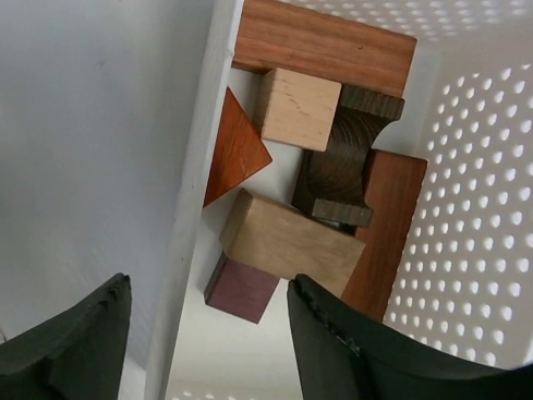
Q: Scanning the image like a line of English text, which would you come to first, the wooden blocks or the orange-red wedge?
A: the orange-red wedge
Q: If your gaze crosses the photo side to side and lands on the orange-red wedge later than the wooden blocks, which edge is it heading toward, right or left?
A: left
Q: After giving the photo a quarter turn to the right, is the gripper below or above the reddish-brown bar near (324, 45)?
A: above
Q: If you're looking at the reddish-brown bar near (324, 45) in the image and want to look at the purplish block near (242, 282) next, which way do you shift your gaze, left or right?
A: left
